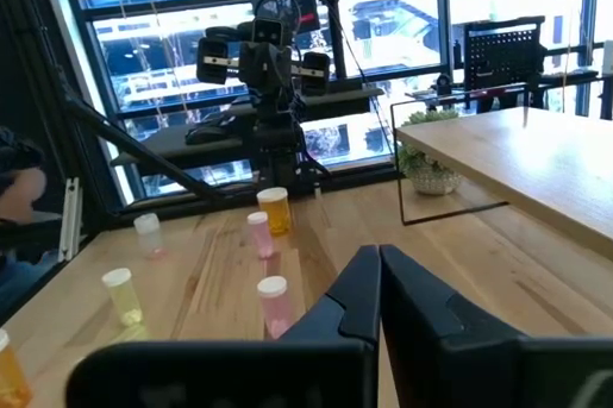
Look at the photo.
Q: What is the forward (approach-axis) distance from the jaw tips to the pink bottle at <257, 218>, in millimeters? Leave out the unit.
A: 379
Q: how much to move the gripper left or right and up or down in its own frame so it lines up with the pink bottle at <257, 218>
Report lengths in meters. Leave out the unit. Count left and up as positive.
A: [0.130, -0.156]
